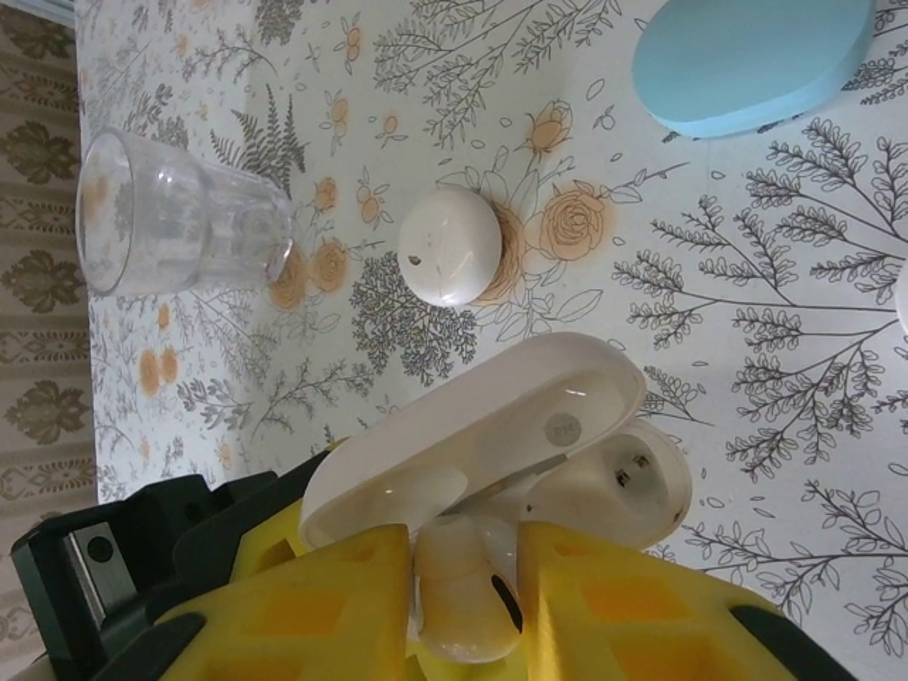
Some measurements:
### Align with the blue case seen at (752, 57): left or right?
right

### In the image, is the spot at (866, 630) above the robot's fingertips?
no

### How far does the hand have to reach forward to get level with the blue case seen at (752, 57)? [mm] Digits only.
92

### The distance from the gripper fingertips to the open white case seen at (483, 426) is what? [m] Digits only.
0.025

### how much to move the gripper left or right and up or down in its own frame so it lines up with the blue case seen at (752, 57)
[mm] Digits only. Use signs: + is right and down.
77, -78

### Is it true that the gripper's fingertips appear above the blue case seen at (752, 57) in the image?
no

